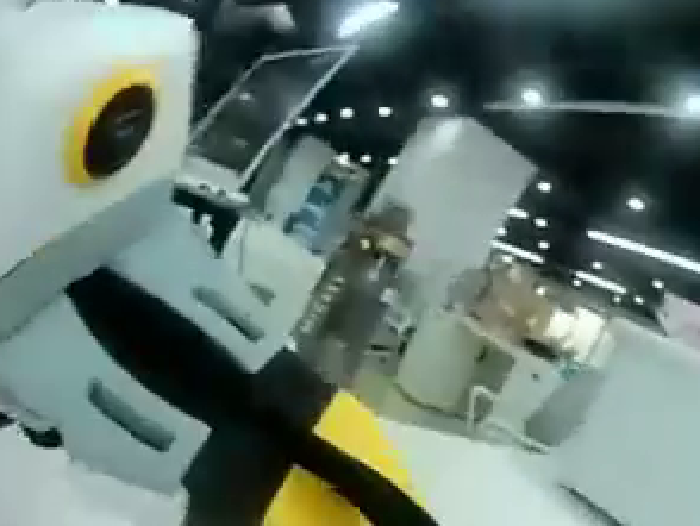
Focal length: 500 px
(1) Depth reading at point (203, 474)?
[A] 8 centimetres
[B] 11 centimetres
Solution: [B]
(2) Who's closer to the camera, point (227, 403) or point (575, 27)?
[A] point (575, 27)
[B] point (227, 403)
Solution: [B]
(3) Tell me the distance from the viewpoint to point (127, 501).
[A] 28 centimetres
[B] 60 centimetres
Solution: [A]
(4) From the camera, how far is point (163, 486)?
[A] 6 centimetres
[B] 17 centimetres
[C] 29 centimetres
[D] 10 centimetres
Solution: [D]
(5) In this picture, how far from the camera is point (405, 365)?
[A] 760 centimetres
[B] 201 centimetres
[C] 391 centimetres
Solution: [C]
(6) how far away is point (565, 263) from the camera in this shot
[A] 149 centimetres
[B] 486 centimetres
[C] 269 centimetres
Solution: [B]
